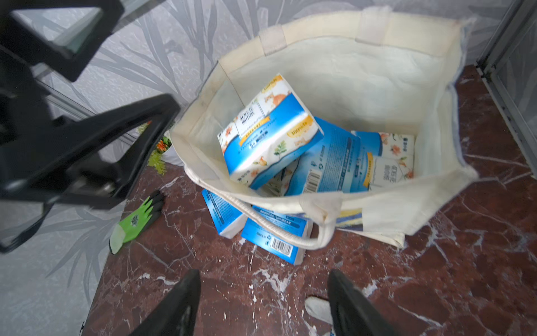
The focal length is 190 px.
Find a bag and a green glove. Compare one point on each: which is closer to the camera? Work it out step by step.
Bag: pixel (372, 65), depth ≈ 26.7 cm
Green glove: pixel (129, 228), depth ≈ 66.0 cm
Depths: 26.7 < 66.0
Closer: bag
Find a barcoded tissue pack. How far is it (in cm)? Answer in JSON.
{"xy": [299, 226], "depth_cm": 37.7}
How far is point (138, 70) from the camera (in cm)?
55.0
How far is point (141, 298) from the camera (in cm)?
54.9
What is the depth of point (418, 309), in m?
0.32
